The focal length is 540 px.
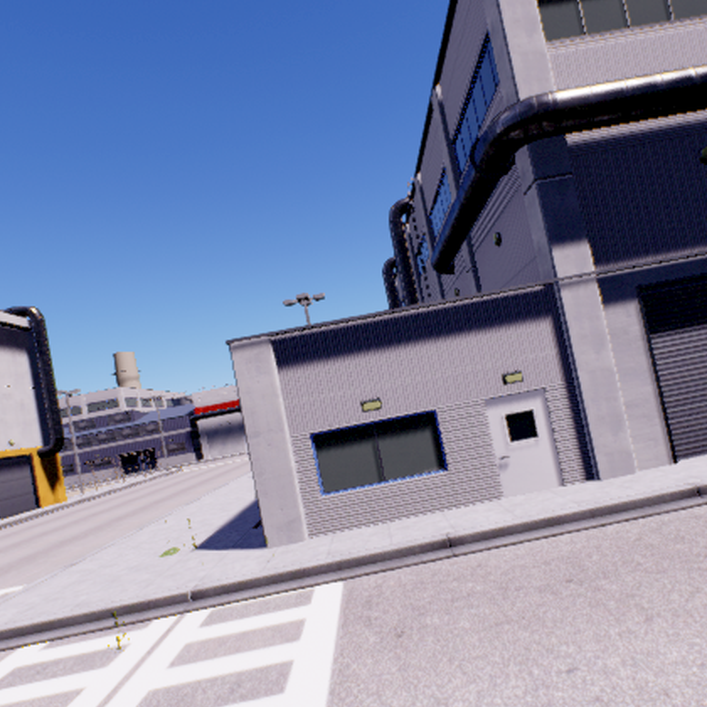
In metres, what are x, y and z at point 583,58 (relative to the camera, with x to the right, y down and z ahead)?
(5.84, -7.41, 13.69)

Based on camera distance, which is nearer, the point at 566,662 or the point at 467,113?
the point at 566,662

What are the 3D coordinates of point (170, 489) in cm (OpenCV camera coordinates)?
(-1364, 1034, 4106)

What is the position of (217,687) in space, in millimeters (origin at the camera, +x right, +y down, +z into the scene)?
(-1638, 4101, 6482)

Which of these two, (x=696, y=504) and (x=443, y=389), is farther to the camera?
(x=443, y=389)

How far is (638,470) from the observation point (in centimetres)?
1255

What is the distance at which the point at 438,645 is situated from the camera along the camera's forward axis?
6319 mm

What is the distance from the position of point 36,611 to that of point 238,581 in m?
4.40

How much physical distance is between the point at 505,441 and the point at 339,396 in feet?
13.7

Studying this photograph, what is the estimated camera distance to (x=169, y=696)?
6.54 meters

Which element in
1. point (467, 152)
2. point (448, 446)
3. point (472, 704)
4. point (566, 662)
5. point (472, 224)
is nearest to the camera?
point (472, 704)

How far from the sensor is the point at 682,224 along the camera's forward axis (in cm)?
1316

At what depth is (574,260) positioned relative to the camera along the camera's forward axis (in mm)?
12930

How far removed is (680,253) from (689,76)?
3.98 m

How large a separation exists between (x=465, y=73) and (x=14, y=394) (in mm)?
42400

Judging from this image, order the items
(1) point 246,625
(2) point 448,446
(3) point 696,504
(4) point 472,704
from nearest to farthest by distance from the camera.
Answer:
(4) point 472,704
(1) point 246,625
(3) point 696,504
(2) point 448,446

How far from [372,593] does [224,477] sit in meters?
35.5

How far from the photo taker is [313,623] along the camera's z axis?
7.89m

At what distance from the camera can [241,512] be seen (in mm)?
19153

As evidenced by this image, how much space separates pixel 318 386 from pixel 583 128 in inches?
344

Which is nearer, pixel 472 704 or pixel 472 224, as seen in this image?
pixel 472 704

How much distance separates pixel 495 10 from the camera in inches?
546

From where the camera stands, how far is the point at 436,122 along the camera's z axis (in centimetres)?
2264
